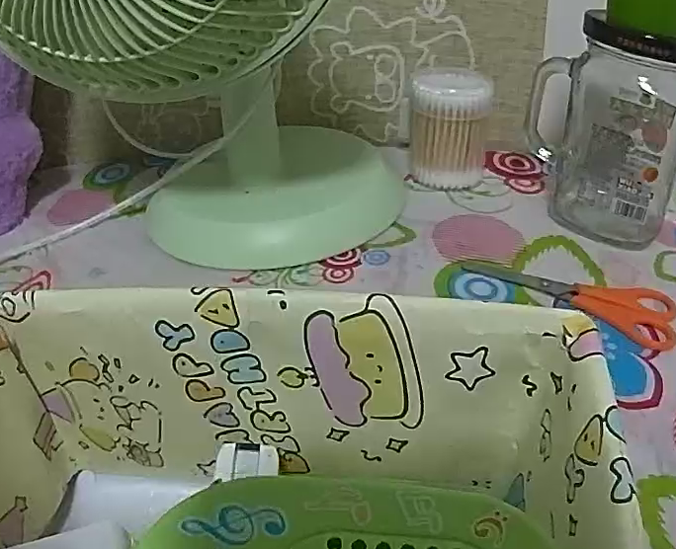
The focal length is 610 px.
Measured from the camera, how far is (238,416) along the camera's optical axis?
188mm

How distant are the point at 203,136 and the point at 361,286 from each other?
0.238m

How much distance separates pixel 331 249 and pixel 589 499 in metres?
0.253

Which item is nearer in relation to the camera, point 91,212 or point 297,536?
point 297,536

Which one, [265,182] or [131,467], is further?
[265,182]

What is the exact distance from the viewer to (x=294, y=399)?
0.182 meters

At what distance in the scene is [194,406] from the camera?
0.187 metres

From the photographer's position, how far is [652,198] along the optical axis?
33.8 cm

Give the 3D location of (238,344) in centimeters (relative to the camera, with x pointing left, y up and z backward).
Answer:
(2.9, -2.0, -17.4)

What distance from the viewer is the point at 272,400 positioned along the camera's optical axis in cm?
18.3

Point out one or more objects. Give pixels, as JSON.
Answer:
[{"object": "glass jar", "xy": [624, 137]}]

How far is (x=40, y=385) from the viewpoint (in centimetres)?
19.1

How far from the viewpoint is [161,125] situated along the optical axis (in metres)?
0.490

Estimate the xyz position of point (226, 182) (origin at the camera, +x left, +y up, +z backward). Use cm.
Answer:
(7.2, 6.2, -39.6)

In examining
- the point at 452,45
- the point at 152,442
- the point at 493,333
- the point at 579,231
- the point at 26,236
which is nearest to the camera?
the point at 493,333

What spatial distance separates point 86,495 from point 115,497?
0.045ft

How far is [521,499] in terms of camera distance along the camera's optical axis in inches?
6.55

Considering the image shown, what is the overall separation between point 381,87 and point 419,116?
79mm
